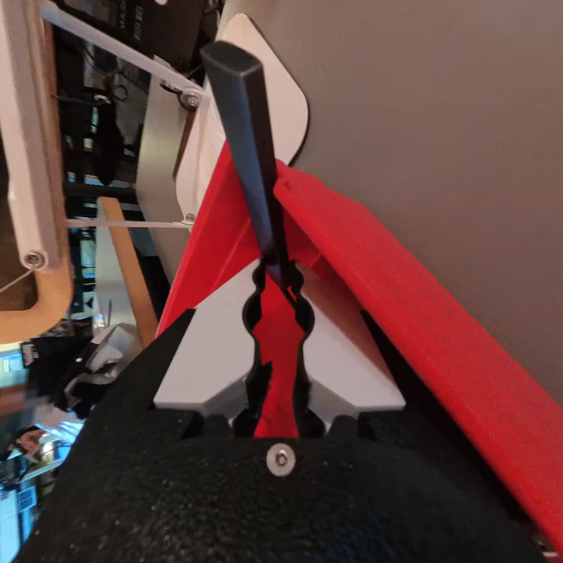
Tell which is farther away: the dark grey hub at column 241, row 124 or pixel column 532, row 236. pixel column 532, row 236
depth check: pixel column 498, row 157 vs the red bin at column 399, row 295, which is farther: pixel column 498, row 157
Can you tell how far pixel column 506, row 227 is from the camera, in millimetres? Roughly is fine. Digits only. 119
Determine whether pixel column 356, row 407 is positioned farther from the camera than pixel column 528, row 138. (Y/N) N.
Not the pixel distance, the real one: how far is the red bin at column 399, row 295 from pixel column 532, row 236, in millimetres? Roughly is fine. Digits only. 91
